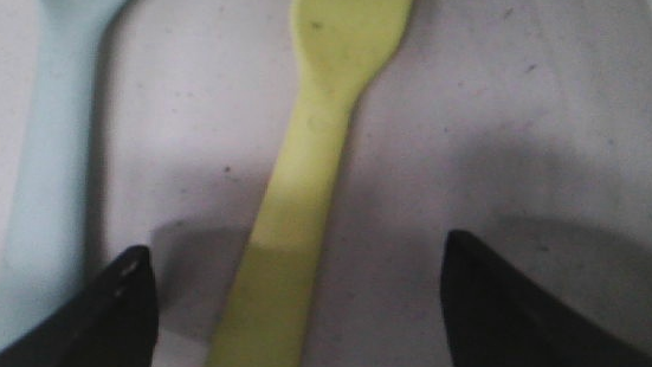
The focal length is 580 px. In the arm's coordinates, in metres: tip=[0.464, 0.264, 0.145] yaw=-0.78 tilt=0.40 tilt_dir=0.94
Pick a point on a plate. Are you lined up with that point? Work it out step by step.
Plate: at (516, 124)
Where the gripper would land: (310, 275)
Error right in the image: about 0.047 m
Error up in the image: about 0.031 m
Image right, in the arm's axes = (cos(yaw), sin(yaw)) = (cos(-0.78), sin(-0.78)) = (0.711, -0.703)
Image up, in the arm's axes = (-sin(yaw), cos(yaw)) = (0.703, 0.711)
Move = error right * image right + error up * image up = 0.047 * (0.711, -0.703) + 0.031 * (0.703, 0.711) = (0.055, -0.011) m
Target = tip + move = (0.464, 0.264) + (0.055, -0.011) = (0.519, 0.253) m
Length of the move = sqrt(0.055^2 + (-0.011)^2) = 0.056 m
Lined up (within 0.02 m)? 0.056 >= 0.02, so no
